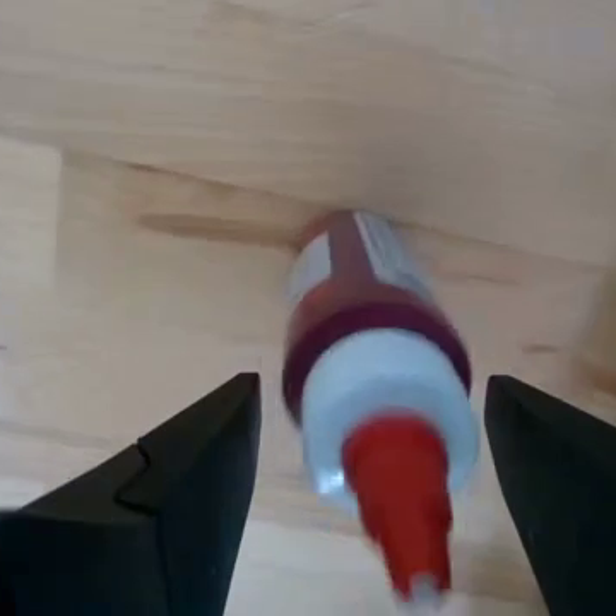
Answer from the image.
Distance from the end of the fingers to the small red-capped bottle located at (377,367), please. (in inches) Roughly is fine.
1 inch
